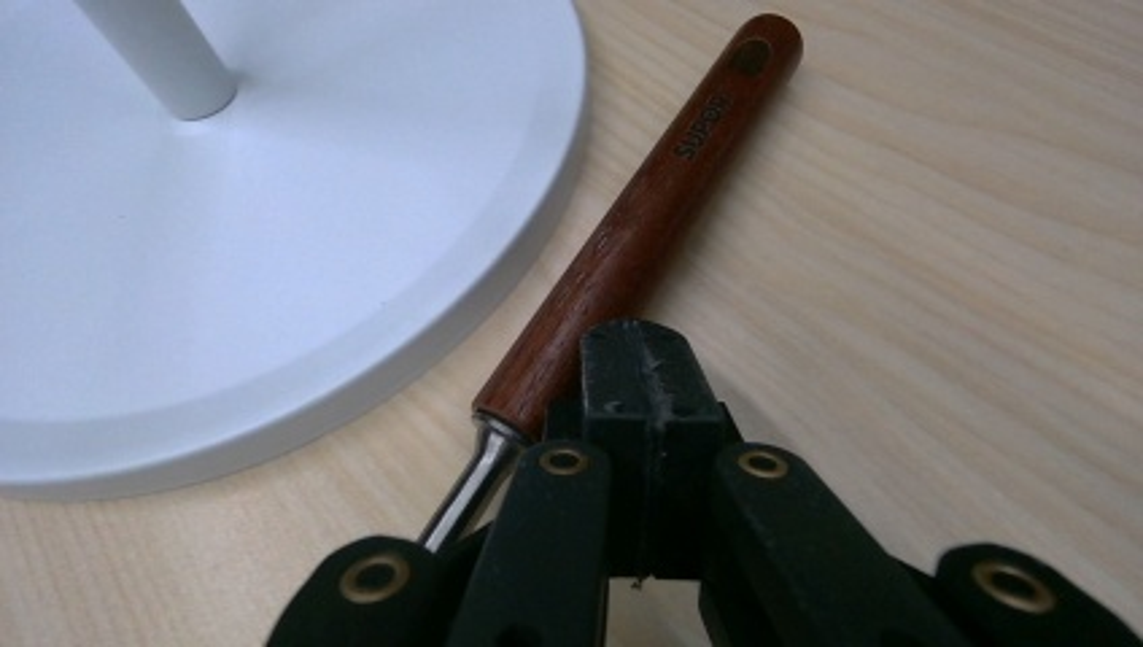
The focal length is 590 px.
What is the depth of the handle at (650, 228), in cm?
13.4
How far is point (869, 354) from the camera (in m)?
0.118
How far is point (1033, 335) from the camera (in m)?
0.116
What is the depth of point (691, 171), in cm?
12.9
